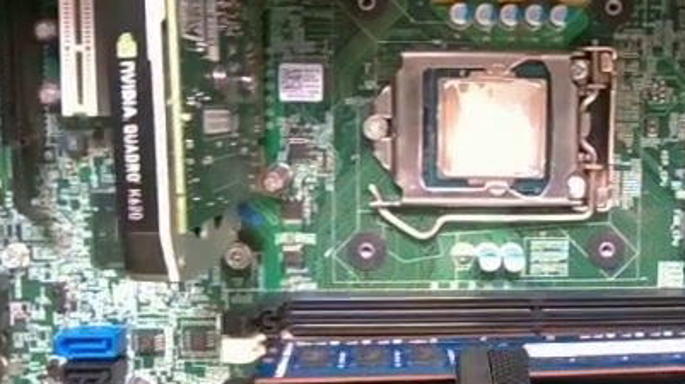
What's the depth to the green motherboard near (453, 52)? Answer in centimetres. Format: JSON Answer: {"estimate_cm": 20.2}
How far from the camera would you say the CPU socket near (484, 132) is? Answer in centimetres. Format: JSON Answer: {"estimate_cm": 20.2}
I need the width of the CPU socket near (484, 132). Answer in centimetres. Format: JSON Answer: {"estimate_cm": 5.1}
